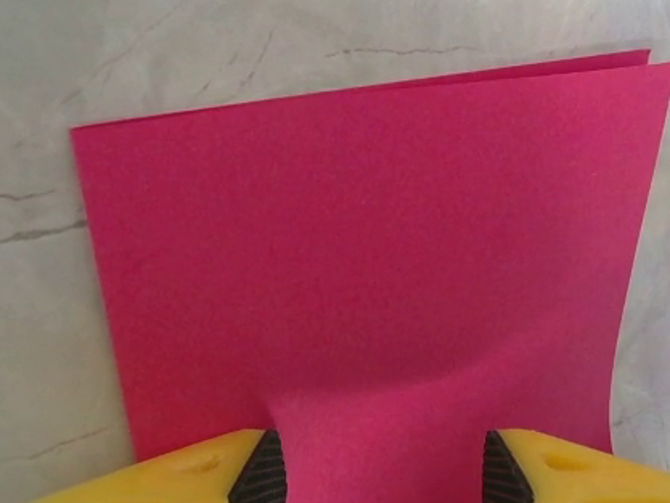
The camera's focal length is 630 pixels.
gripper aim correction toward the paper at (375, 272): Left: 0.1 cm, then up: 2.5 cm
